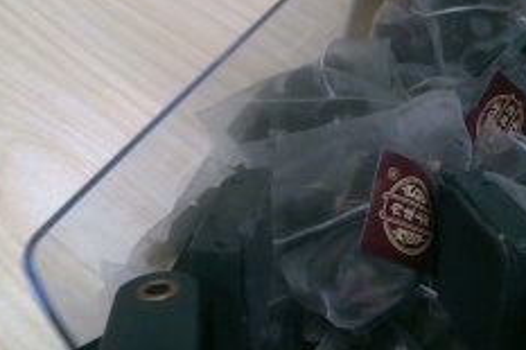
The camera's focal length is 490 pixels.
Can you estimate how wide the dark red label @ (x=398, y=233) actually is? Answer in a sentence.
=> A gripper closing on the dark red label @ (x=398, y=233) needs an opening of about 1.1 centimeters.
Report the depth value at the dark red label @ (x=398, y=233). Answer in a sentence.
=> The distance between the camera and the dark red label @ (x=398, y=233) comes out to 8.6 centimeters.
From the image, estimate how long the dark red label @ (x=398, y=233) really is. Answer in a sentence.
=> Lengthwise, the dark red label @ (x=398, y=233) comes in at around 1.8 centimeters.
